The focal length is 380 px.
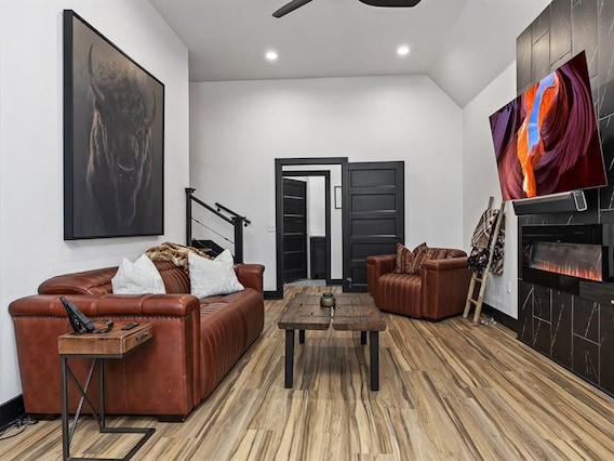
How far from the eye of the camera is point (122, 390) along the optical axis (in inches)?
85.6

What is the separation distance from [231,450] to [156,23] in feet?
13.5

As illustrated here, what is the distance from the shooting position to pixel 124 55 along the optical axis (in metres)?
3.37

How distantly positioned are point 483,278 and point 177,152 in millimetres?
3856

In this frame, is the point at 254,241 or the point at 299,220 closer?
the point at 254,241

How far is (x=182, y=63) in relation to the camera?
471 centimetres

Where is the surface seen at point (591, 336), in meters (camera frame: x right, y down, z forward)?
(1.97, 0.73, 2.58)

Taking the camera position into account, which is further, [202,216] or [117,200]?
[202,216]

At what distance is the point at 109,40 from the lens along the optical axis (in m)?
3.20

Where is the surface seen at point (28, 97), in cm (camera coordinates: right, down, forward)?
(-172, -82, 239)

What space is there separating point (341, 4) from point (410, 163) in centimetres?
264

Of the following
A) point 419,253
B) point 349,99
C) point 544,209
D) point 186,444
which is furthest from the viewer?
point 349,99

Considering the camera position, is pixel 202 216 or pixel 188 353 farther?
pixel 202 216

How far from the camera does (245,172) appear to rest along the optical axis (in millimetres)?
6051

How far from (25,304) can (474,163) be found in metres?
5.13

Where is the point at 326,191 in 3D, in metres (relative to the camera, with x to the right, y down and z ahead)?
(0.40, -0.79, 7.58)

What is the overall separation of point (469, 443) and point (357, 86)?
17.1 feet

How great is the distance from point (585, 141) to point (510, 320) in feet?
7.66

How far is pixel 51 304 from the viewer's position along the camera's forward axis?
215 cm

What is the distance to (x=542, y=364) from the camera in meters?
3.01

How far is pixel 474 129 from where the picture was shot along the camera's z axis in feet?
17.2

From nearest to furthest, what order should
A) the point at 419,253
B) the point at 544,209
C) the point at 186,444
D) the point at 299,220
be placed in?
the point at 186,444 < the point at 544,209 < the point at 419,253 < the point at 299,220

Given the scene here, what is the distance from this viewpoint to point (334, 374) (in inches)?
112
